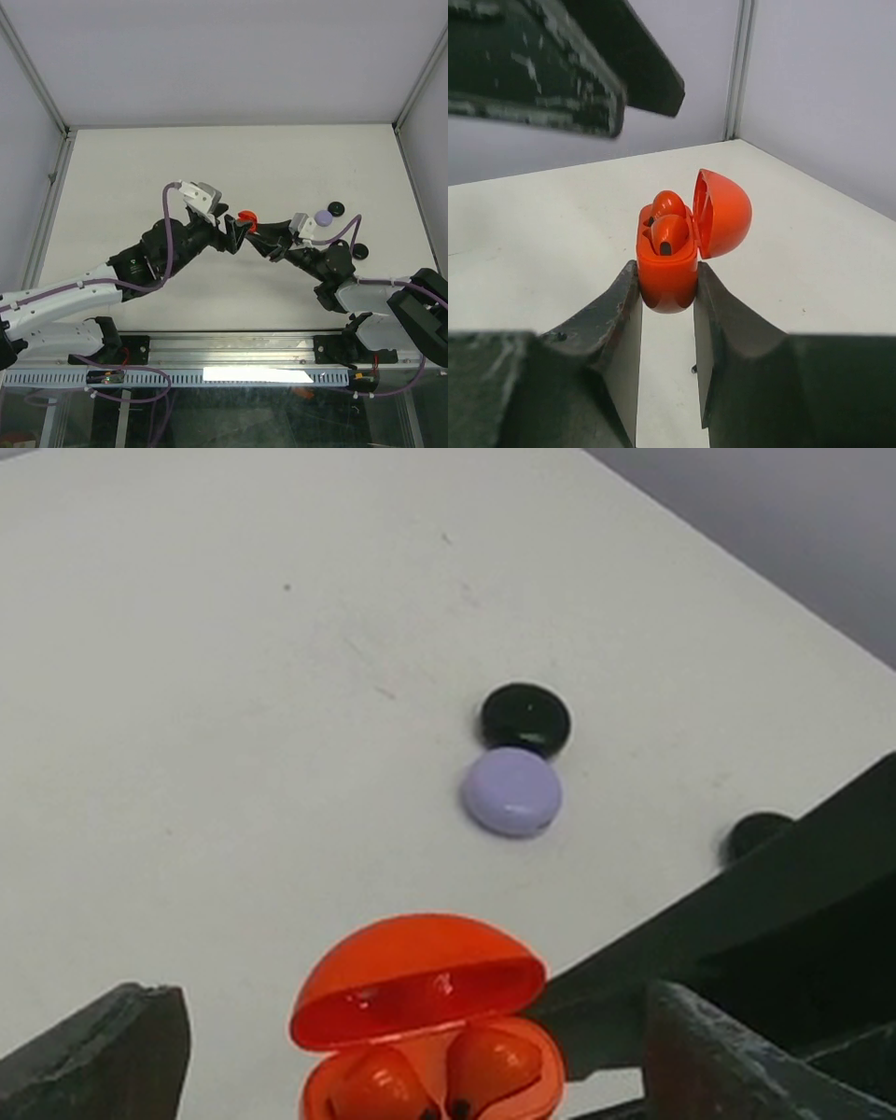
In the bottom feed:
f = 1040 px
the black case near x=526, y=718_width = 4.6 centimetres
